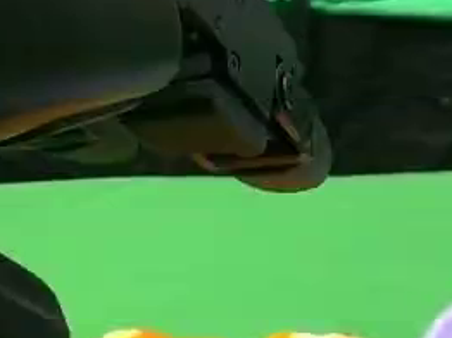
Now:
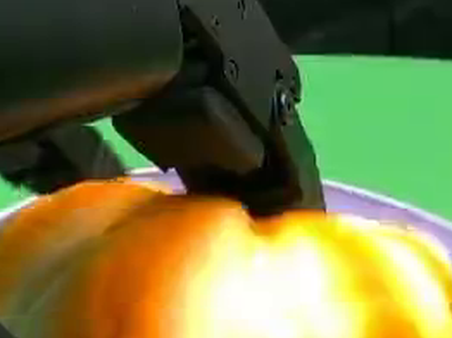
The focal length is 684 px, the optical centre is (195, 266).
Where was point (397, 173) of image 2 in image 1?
out of view
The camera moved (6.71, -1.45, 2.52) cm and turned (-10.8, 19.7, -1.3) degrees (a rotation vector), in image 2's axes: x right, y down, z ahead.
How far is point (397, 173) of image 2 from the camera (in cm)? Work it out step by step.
Match in image 1: out of view, so can't triangulate
Depth: about 32.1 cm
